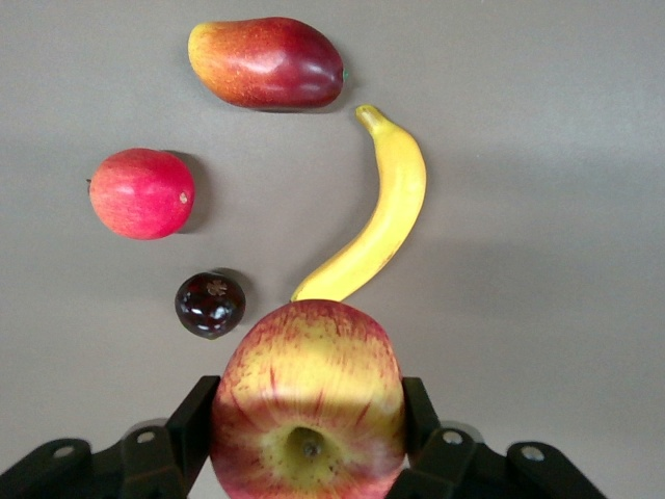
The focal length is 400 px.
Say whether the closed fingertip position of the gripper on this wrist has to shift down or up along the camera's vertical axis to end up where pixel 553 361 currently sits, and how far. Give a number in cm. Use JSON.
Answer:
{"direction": "down", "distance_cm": 4.5}

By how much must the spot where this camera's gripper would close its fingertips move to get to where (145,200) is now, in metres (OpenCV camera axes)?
(-0.136, -0.104, 0.145)

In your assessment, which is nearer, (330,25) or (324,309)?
(324,309)

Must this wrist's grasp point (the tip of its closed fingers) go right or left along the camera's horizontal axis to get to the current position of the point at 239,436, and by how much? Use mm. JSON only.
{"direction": "left", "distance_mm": 20}

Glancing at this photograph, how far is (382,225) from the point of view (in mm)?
334

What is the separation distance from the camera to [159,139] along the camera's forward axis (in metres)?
0.362

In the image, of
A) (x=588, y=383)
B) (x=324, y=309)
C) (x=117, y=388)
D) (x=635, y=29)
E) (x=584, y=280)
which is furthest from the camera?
(x=117, y=388)

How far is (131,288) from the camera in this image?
40.4 centimetres

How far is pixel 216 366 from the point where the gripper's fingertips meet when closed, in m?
0.289

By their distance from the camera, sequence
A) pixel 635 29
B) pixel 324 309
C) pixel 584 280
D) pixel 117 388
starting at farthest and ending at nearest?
pixel 117 388 > pixel 584 280 > pixel 635 29 > pixel 324 309

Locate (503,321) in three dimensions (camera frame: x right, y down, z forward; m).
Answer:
(0.163, 0.066, 0.391)

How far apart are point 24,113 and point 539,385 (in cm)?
55.7

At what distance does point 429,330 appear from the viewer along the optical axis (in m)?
0.398

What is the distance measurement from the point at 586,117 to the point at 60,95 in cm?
45.8

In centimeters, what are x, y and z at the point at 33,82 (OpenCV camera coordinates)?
(-26.8, -15.2, 35.4)

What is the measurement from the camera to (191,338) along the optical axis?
416mm

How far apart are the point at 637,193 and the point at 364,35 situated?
27.5 centimetres

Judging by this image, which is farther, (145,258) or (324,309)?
(145,258)

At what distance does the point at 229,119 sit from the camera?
0.355m

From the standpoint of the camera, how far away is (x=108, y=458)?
0.109 meters

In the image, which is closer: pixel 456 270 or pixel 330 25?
pixel 330 25

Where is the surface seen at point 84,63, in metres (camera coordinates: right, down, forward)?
(-0.219, -0.166, 0.348)

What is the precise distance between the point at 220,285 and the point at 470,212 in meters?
0.233

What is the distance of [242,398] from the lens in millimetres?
126

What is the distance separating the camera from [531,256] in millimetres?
372

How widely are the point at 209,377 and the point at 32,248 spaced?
14.02 inches

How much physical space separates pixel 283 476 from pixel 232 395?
3.2 cm
